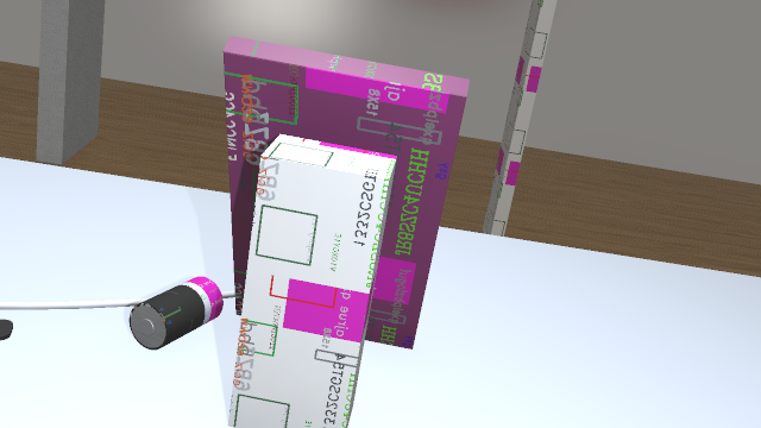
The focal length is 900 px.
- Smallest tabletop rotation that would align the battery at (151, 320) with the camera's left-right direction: 63 degrees
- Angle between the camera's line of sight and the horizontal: 20 degrees
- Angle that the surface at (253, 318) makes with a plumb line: 0 degrees
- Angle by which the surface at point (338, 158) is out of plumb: 90 degrees
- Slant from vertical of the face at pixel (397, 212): 28 degrees
